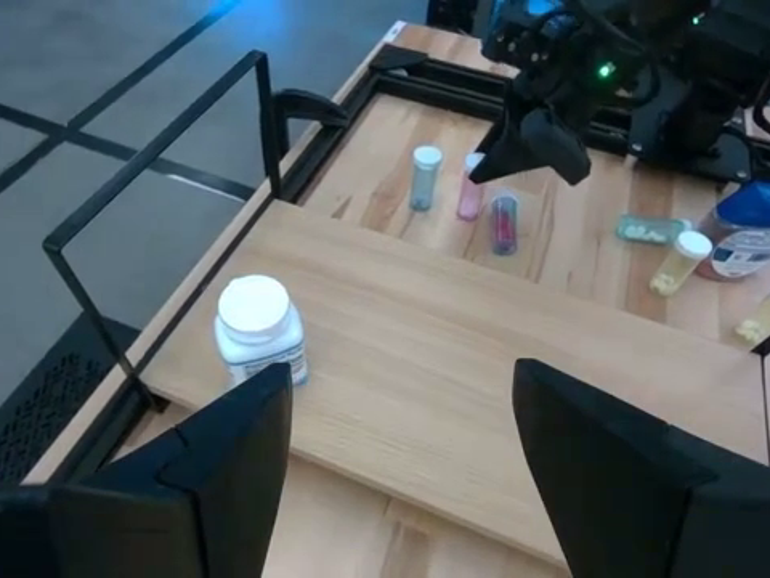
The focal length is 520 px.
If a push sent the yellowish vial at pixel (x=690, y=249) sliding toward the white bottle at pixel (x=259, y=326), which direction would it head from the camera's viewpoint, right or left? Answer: Left.
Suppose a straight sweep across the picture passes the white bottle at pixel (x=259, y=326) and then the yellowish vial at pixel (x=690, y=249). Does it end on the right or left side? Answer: Right.
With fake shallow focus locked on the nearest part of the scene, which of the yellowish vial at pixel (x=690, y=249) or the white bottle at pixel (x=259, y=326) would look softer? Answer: The yellowish vial.
